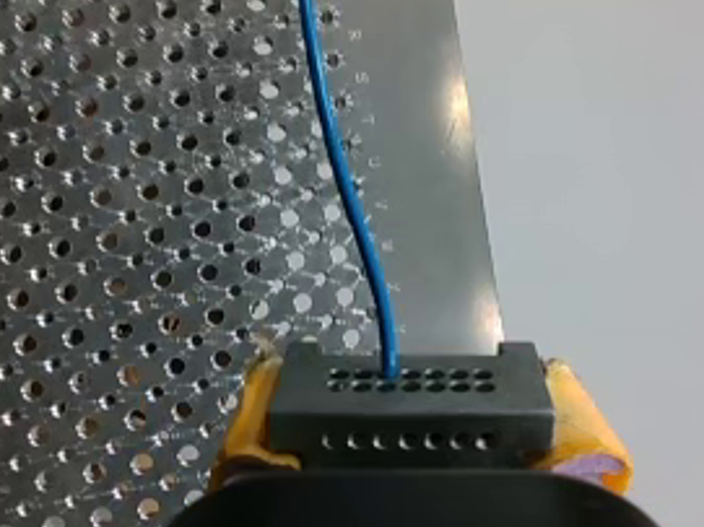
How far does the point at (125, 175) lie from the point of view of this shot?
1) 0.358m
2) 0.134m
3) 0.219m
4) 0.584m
1) 0.358m

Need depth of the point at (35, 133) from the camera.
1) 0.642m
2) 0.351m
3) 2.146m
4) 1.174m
2) 0.351m

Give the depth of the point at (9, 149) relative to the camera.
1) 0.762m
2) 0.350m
2) 0.350m

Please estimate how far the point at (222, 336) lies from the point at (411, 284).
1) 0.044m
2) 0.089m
2) 0.089m

